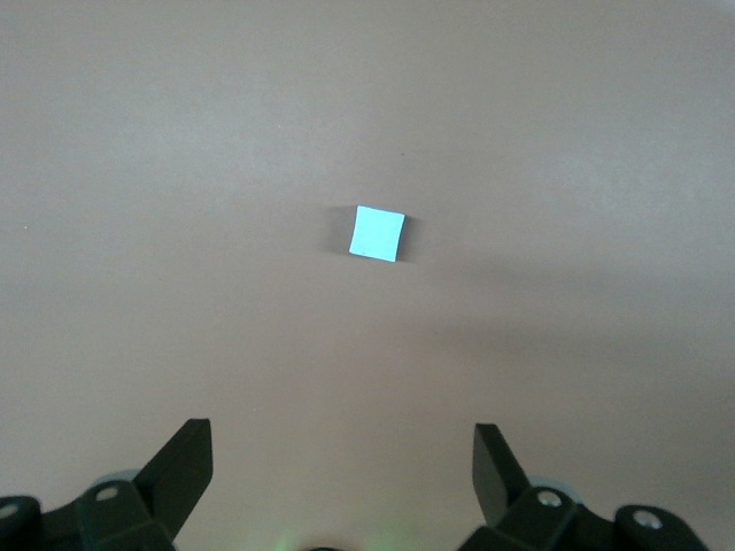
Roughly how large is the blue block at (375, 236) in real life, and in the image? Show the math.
Actual span ≈ 5.9 cm
Edge pixels: (372, 257), (381, 210)
Span in pixels = √((381 − 372)² + (257 − 210)²) = 48 px
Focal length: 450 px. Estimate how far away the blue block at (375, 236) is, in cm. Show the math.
Distance from the camera = focal length × actual span / span in pixels = 450 × 5.9 / 48 = 55.3 cm
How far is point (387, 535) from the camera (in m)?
0.689
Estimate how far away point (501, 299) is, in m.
0.623
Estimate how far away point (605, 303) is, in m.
0.621
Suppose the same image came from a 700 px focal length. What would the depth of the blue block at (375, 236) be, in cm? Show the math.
Distance from the camera = focal length × actual span / span in pixels = 700 × 5.9 / 48 = 86.0 cm
